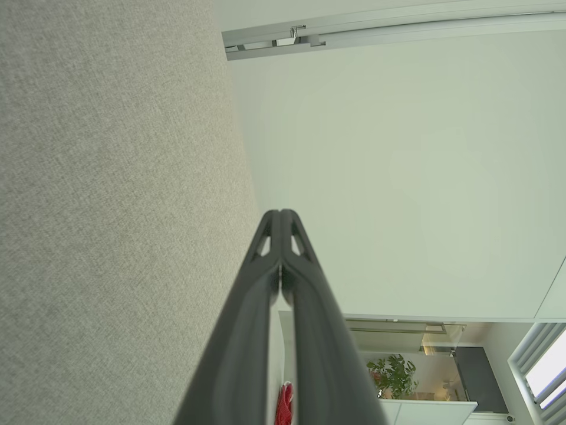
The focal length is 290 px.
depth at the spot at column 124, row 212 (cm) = 18
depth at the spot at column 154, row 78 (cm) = 21
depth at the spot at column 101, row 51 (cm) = 16
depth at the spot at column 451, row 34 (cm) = 59
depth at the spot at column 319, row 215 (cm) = 87
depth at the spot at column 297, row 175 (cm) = 81
